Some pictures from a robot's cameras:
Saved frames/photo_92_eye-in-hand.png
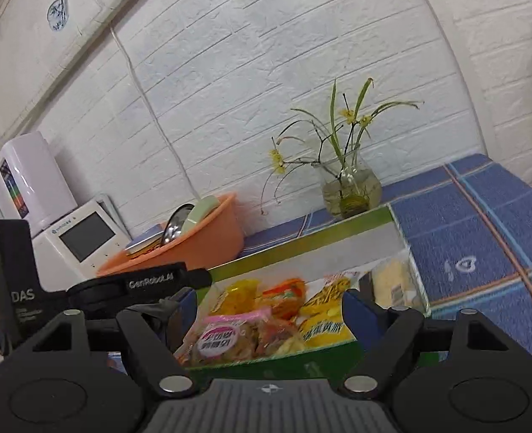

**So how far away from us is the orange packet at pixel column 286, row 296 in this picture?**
About 15 inches

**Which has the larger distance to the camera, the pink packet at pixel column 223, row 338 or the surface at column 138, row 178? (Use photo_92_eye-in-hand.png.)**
The surface at column 138, row 178

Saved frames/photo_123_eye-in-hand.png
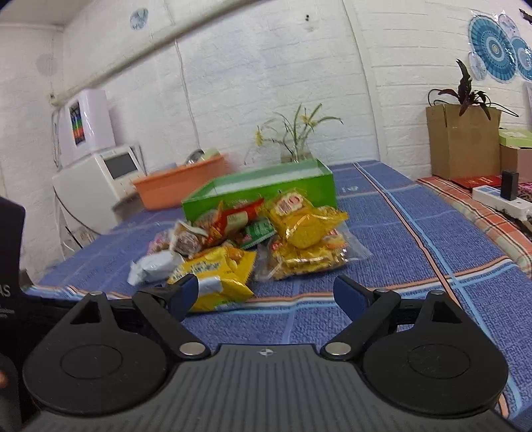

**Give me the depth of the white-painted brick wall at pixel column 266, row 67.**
About 30 inches

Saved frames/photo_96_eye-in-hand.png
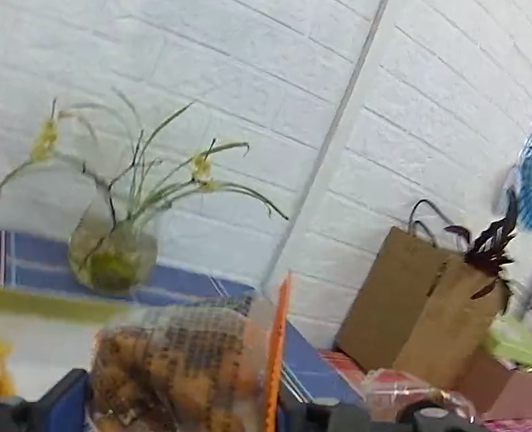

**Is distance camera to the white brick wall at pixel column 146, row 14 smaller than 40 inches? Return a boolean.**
True

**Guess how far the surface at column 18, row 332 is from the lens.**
About 13 inches

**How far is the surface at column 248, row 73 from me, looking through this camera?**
About 26 inches

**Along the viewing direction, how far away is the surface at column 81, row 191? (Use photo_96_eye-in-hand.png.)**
About 24 inches

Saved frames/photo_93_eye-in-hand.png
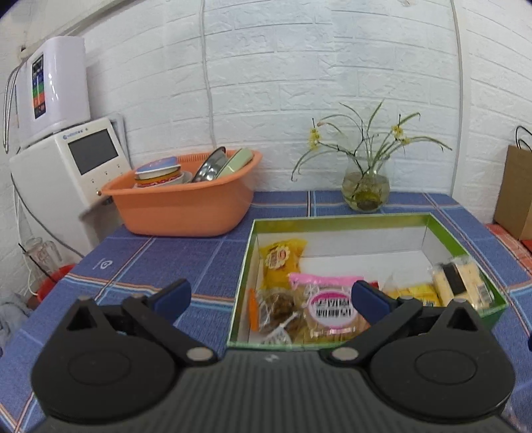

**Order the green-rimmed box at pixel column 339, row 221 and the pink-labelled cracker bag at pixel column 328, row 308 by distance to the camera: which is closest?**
The pink-labelled cracker bag

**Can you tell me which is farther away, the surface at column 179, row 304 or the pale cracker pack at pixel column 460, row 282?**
The pale cracker pack at pixel column 460, row 282

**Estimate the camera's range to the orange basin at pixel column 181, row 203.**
About 15 inches

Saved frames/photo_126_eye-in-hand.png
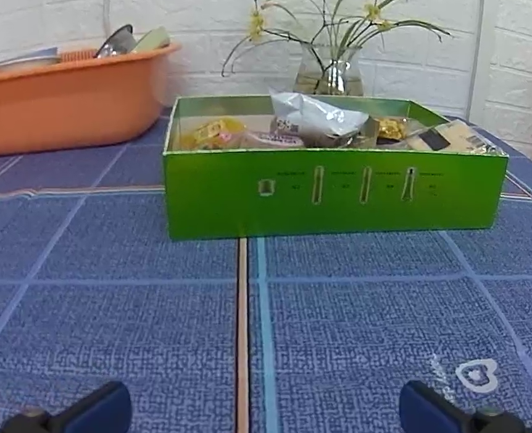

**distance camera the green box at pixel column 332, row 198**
About 13 inches

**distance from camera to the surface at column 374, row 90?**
About 31 inches

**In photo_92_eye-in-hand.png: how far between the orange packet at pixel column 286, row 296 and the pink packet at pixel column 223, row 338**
About 5 inches

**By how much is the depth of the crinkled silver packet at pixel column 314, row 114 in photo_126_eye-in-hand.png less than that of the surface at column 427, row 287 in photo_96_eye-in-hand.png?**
17 inches

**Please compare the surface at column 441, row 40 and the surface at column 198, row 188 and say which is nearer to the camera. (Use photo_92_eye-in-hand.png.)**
The surface at column 441, row 40

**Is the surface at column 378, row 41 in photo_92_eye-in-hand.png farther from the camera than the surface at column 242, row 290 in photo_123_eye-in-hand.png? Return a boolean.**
True

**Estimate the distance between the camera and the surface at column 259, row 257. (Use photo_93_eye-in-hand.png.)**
About 13 inches

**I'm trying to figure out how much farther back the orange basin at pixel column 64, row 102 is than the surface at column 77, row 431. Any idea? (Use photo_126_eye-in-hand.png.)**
About 17 inches

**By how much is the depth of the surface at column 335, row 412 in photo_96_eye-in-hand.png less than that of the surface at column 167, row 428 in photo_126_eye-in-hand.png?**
3 inches

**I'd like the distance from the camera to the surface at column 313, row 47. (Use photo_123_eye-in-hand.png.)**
About 28 inches

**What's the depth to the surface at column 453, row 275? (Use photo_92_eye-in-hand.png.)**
About 11 inches

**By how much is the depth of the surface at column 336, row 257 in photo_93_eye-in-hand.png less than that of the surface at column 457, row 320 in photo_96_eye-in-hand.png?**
19 inches

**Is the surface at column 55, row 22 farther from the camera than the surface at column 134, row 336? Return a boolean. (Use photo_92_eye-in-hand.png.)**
True

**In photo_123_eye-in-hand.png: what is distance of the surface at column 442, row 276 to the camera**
About 8 inches

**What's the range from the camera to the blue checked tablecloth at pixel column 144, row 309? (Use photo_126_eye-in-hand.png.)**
About 10 inches

